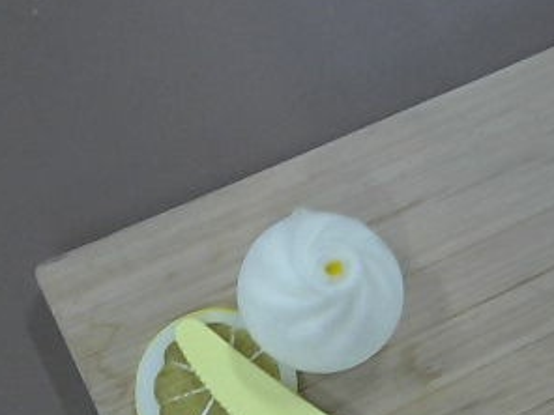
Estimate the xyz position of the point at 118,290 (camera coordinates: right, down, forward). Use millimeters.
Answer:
(-60, 32, 332)

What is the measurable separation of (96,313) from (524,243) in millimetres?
170

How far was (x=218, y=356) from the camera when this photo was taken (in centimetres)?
31.7

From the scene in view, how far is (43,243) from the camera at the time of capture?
349 mm

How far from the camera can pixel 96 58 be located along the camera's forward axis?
0.379 meters

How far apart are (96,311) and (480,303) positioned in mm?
147

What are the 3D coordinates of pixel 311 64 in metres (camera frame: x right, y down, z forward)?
(0.015, -0.061, 0.383)

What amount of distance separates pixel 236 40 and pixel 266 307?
0.136 m

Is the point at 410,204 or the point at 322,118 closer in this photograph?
the point at 410,204

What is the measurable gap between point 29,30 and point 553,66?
8.76 inches

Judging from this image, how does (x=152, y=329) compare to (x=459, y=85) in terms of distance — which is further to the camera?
(x=459, y=85)

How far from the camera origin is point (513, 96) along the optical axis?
368 millimetres

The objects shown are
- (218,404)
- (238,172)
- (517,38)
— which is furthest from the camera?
(517,38)

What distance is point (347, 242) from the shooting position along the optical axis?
303 millimetres

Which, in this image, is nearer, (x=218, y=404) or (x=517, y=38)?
(x=218, y=404)

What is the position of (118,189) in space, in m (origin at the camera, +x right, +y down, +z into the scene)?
(-0.063, -0.007, 0.359)

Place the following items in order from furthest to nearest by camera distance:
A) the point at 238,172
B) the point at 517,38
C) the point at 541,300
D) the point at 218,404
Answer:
the point at 517,38 → the point at 238,172 → the point at 541,300 → the point at 218,404

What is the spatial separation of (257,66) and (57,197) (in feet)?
0.329

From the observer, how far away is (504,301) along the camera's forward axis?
1.102 ft

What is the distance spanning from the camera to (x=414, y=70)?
1.259 ft

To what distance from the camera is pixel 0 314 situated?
338 millimetres

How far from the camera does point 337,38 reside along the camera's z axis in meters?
0.388

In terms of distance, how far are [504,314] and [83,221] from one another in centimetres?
17.1
